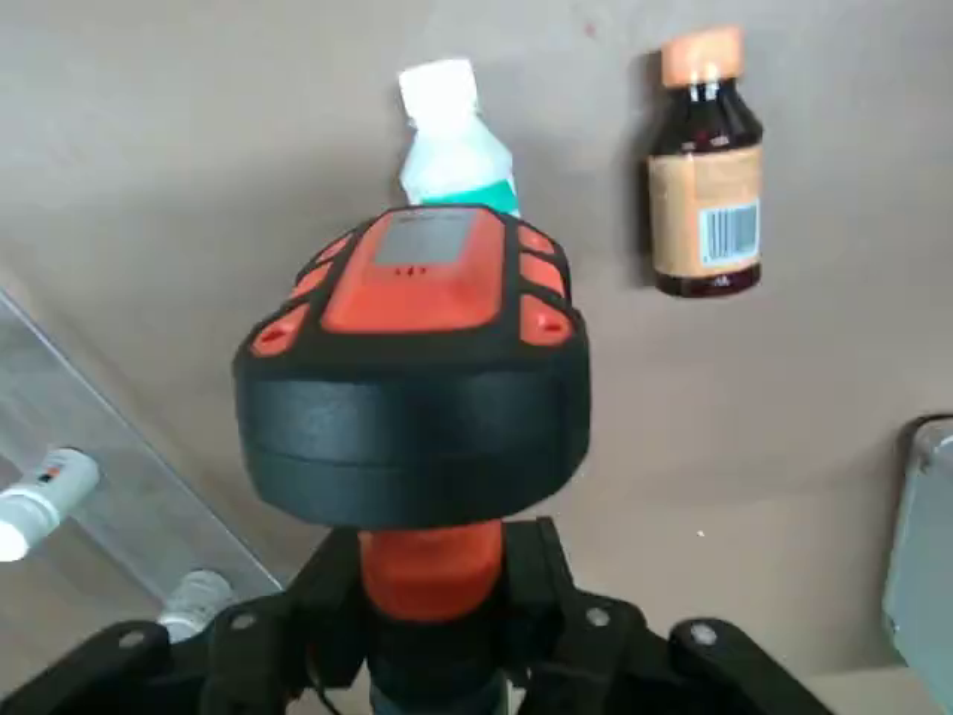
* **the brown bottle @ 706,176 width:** 4.4 cm
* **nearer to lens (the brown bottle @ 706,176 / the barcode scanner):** the barcode scanner
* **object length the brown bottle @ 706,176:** 9.9 cm
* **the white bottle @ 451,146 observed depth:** 21.9 cm
